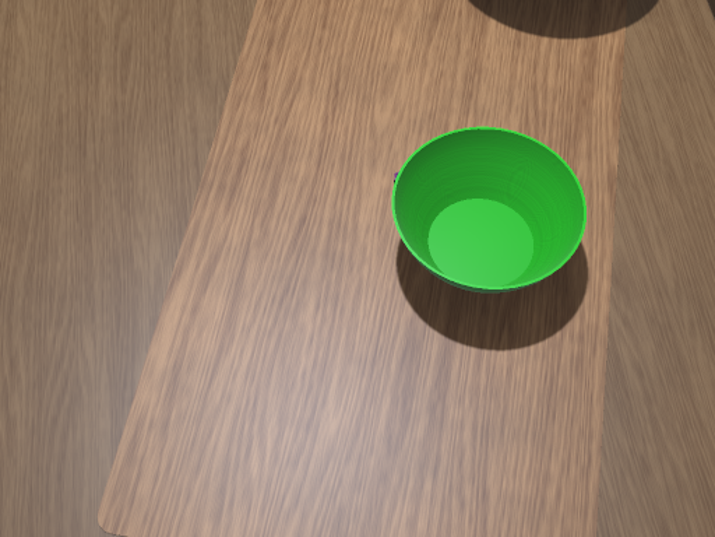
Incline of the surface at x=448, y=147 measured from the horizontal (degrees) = 67°
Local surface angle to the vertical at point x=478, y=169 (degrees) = 30°
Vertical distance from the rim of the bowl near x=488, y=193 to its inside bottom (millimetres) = 47 millimeters
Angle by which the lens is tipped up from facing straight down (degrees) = 30°
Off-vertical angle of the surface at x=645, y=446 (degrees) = 90°
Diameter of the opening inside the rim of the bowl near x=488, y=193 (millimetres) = 122 millimeters
